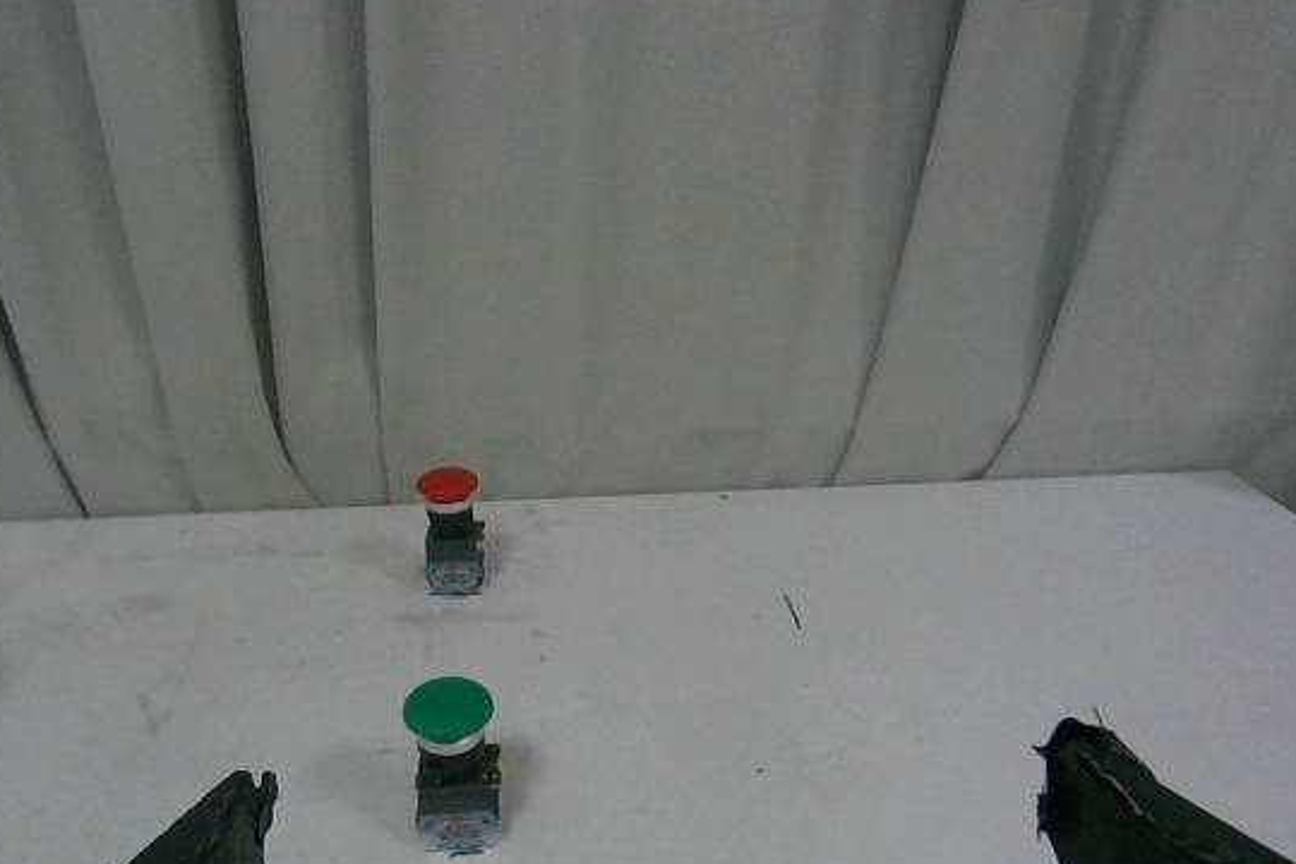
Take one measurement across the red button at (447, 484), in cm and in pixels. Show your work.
Real span ≈ 3.8 cm
Edges: (418, 484), (478, 484)
Apparent span = 478 - 418 = 60 px
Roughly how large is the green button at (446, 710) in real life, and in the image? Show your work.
Real span ≈ 3.9 cm
Edges: (404, 710), (493, 710)
Apparent span = 493 - 404 = 89 px
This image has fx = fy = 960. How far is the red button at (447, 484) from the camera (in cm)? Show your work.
Distance from the camera = focal length × real span / apparent span = 960 × 3.8 / 60 = 60.8 cm
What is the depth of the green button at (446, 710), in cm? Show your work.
Distance from the camera = focal length × real span / apparent span = 960 × 3.9 / 89 = 42.1 cm
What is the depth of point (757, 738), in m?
0.519
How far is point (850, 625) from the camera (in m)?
0.604
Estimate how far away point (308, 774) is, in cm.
50.3
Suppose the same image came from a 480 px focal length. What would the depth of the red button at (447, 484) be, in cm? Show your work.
Distance from the camera = focal length × real span / apparent span = 480 × 3.8 / 60 = 30.4 cm
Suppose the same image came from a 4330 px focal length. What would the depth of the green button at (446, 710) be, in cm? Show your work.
Distance from the camera = focal length × real span / apparent span = 4330 × 3.9 / 89 = 189.7 cm
